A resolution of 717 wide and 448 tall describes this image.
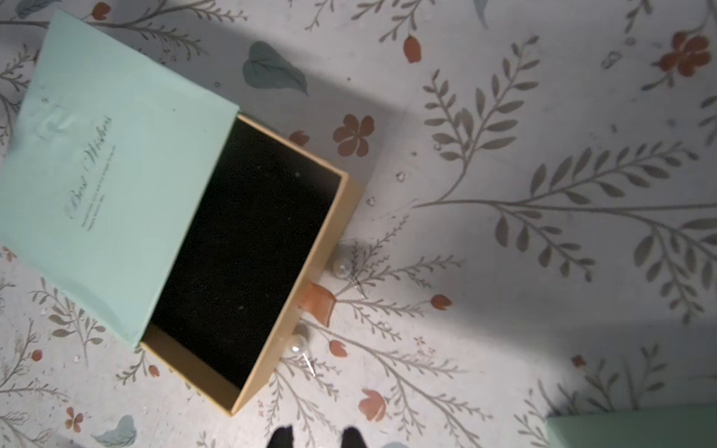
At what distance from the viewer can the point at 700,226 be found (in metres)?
0.131

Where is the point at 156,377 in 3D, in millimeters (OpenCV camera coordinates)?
(-97, 68, 165)

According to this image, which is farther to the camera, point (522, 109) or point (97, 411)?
point (97, 411)

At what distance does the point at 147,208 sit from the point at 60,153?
1.81 inches

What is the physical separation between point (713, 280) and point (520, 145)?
71 mm

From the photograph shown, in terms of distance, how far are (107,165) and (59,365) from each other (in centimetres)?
11.8

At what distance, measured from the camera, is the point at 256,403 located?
0.155 meters

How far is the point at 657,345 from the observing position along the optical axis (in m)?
0.132

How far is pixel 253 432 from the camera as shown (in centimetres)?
15.5

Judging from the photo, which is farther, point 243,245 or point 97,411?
point 97,411

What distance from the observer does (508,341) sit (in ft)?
0.457

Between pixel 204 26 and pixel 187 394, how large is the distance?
15.7 cm

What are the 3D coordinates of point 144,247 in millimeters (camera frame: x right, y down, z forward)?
(-78, 8, 127)

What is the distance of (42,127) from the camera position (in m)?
0.136

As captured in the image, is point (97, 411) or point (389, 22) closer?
point (389, 22)

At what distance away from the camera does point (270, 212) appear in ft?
0.454

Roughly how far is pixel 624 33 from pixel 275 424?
0.187 metres

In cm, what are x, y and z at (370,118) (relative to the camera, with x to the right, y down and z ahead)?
(0.3, -3.9, 15.0)

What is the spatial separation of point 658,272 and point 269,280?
13.3 cm

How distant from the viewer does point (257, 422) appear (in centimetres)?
15.5

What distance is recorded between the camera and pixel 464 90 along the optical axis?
14.4 cm
